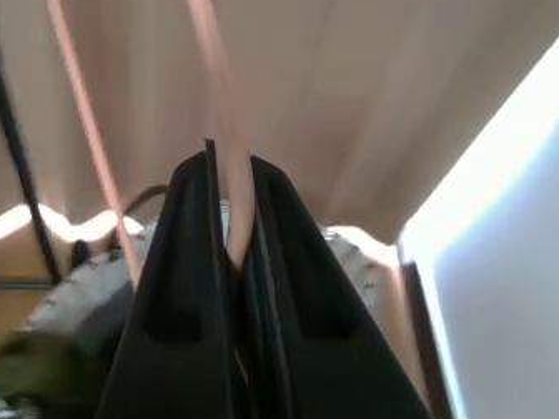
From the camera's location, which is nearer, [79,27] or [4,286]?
[79,27]

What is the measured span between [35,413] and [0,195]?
2.212 feet

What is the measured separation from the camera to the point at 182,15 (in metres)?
0.778

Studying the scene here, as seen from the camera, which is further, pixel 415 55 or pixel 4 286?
pixel 4 286

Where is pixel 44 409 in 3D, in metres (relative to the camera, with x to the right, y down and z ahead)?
(-0.289, 0.249, 0.629)

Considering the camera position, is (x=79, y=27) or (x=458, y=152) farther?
(x=458, y=152)

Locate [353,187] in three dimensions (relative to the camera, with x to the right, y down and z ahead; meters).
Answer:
(0.155, -0.049, 1.202)

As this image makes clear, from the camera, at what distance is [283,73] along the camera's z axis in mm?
911

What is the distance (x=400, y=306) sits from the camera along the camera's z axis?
132.9cm

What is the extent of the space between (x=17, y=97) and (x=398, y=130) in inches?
27.93

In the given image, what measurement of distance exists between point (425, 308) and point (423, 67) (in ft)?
1.854

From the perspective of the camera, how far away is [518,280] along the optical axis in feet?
3.199

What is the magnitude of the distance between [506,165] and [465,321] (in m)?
0.311

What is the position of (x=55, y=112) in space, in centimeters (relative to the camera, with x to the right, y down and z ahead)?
(-38.8, -17.0, 88.5)

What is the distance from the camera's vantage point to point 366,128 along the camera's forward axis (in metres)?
1.053

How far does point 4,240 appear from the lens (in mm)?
1172

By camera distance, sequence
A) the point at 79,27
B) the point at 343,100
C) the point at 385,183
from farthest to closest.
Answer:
the point at 385,183, the point at 343,100, the point at 79,27

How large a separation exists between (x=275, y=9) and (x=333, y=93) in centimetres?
21.4

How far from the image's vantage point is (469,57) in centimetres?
91.7

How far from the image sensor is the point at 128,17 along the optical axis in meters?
0.770

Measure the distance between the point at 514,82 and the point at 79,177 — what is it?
81.4cm

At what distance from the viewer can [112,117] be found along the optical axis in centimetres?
95.2

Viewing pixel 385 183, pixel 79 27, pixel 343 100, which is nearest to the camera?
pixel 79 27
